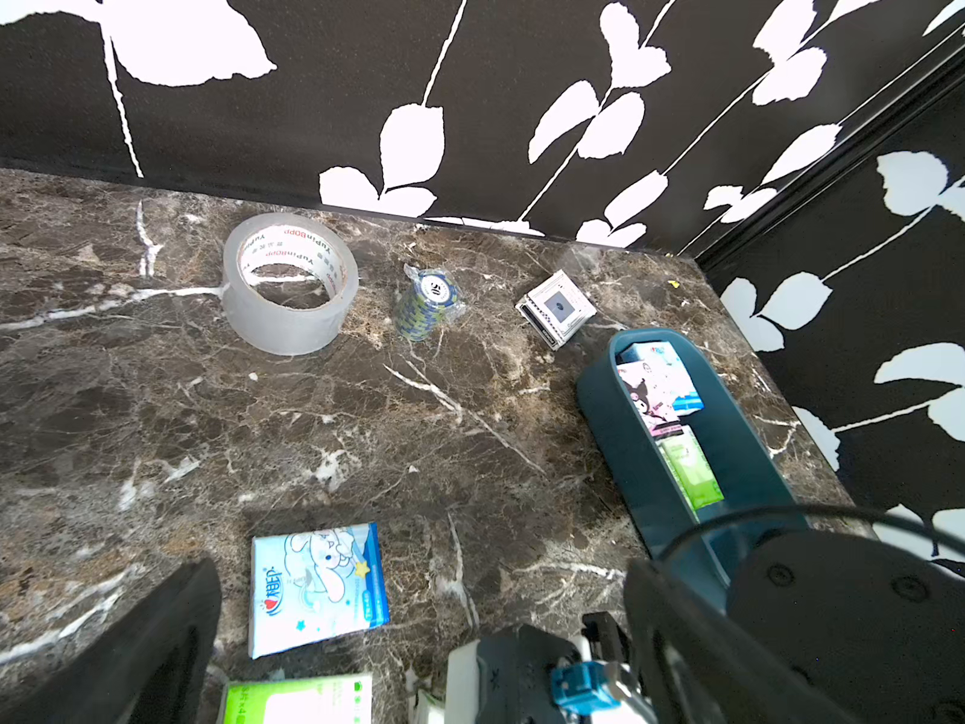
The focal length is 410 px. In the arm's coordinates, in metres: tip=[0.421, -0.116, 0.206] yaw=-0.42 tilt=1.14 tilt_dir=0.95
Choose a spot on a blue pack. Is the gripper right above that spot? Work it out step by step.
Blue pack: pixel (318, 589)
Where the gripper would land: (306, 630)
Gap right in the picture ≈ 0.003 m
Gap up in the picture ≈ 0.019 m
Picture right, in the arm's axes = (cos(yaw), sin(yaw)) = (cos(-0.42), sin(-0.42)) = (0.913, -0.408)
Picture up, in the arm's axes = (-sin(yaw), cos(yaw)) = (0.408, 0.913)
Move = gap right × picture right + gap up × picture up = 0.003 × (0.913, -0.408) + 0.019 × (0.408, 0.913) = (0.010, 0.016) m
Goal = tip + move = (0.421, -0.116) + (0.010, 0.016) = (0.431, -0.100) m
Distance to move = √(0.010² + 0.016²) = 0.019 m
Lined up (within 0.02 m)? 0.019 < 0.02, so yes
